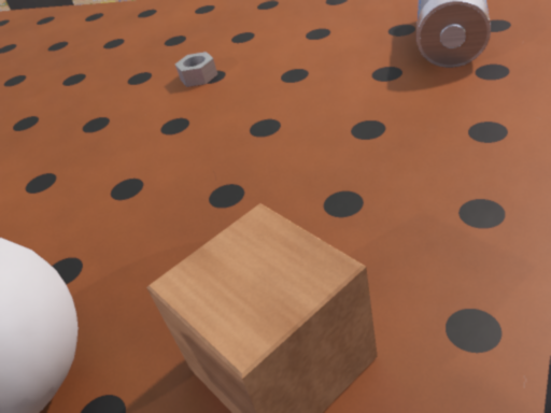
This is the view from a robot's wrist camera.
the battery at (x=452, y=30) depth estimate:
248 mm
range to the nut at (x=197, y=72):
295 mm
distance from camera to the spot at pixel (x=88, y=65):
353 mm
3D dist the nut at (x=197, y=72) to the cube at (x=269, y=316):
204 mm
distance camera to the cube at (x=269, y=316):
121 mm
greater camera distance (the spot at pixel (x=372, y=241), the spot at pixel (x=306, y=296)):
the spot at pixel (x=372, y=241)
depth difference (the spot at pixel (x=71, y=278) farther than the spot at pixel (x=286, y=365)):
81 mm
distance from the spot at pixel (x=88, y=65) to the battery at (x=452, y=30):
229 mm
